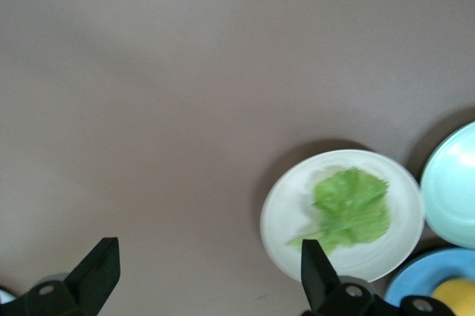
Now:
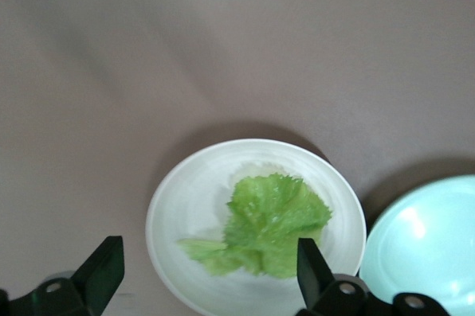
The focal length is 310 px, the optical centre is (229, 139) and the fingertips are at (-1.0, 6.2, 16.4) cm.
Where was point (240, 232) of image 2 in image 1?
[329, 220]
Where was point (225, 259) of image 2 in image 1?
[325, 243]
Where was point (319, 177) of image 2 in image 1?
[368, 162]
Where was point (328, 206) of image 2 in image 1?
[383, 179]
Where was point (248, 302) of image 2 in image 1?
[354, 268]
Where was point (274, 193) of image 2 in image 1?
[342, 185]
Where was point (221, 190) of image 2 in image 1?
[304, 197]
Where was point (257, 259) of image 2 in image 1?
[347, 235]
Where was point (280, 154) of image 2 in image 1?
[335, 157]
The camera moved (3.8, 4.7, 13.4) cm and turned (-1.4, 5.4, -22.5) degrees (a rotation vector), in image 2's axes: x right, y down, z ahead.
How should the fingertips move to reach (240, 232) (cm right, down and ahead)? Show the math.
Same point in image 1: (329, 220)
Lens distortion: small
Without the rotation = (329, 220) rotated by (1.4, -5.4, 22.5) degrees = (262, 236)
Shift in x = 262 - 240 = 22 px
Pixels from centre = 262 - 229 = 33 px
Depth = (focal length * move right - pixels from centre * move ahead) / shift = (310 * 3.8 - 33 * 13.4) / 22 = (1178 - 442.2) / 22 = 735.8 / 22 = 33.4 cm
Right of the camera = (x - centre x) * depth / focal length = (240 - 229) * 33.4 / 310 = 1.2 cm
Down from the camera = (y - centre y) * depth / focal length = (232 - 139) * 33.4 / 310 = 10.0 cm
Offset = (right, down, depth) - fingertips = (1.2, 10.0, 33.4) - (-1.0, 6.2, 16.4) = (2.2, 3.8, 17.0) cm
Between the fingers? no
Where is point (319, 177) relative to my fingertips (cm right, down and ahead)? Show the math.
Same point in image 1: (368, 162)
Lens distortion: small
Without the rotation = (368, 162) rotated by (1.4, -5.4, 22.5) degrees = (318, 198)
Shift in y = 198 - 177 = 21 px
Pixels from centre = 198 - 139 = 59 px
Depth = (focal length * move down - pixels from centre * move ahead) / shift = (310 * 4.7 - 59 * 13.4) / 21 = (1457 - 790.6) / 21 = 666.4 / 21 = 31.7 cm
Right of the camera = (x - centre x) * depth / focal length = (319 - 229) * 31.7 / 310 = 9.2 cm
Down from the camera = (y - centre y) * depth / focal length = (177 - 139) * 31.7 / 310 = 3.9 cm
Offset = (right, down, depth) - fingertips = (9.2, 3.9, 31.7) - (-1.0, 6.2, 16.4) = (10.2, -2.3, 15.3) cm
Between the fingers? no
